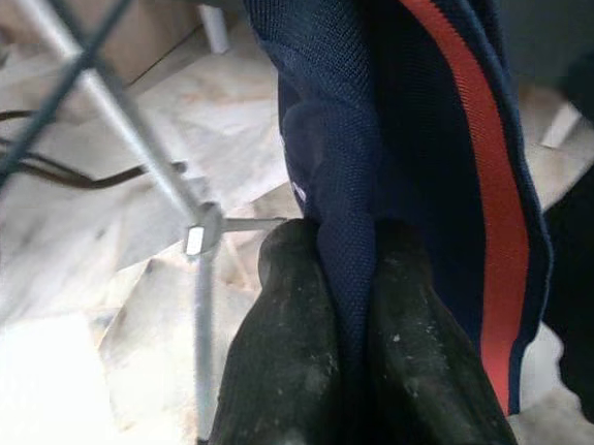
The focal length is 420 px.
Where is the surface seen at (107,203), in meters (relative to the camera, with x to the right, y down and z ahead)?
(-0.439, -0.043, 0.960)

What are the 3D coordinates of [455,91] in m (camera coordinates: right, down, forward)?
(0.030, -0.025, 0.078)

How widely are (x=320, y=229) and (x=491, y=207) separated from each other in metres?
0.044

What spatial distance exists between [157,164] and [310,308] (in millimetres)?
487

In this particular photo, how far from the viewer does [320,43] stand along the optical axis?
8.0 cm

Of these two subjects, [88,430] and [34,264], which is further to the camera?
[34,264]

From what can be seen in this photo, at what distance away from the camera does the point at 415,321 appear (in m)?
0.059

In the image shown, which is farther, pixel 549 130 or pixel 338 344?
pixel 549 130

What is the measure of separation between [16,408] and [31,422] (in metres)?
0.044

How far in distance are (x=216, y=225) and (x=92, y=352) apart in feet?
1.285

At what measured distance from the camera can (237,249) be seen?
86.3cm

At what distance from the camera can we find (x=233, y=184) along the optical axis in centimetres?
97.4

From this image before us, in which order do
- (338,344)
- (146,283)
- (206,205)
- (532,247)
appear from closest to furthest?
(338,344)
(532,247)
(206,205)
(146,283)

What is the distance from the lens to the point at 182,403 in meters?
0.689

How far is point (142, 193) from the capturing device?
0.972 m

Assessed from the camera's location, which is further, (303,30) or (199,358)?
(199,358)

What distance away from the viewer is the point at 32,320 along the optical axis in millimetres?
806

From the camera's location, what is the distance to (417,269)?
0.068m

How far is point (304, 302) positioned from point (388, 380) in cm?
1.6

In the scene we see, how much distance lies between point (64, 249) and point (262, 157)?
0.489 metres

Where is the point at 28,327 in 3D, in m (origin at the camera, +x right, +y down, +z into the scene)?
(-0.519, 0.204, 0.796)

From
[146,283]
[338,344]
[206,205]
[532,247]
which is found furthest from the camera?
[146,283]

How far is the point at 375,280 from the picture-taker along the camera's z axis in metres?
0.067
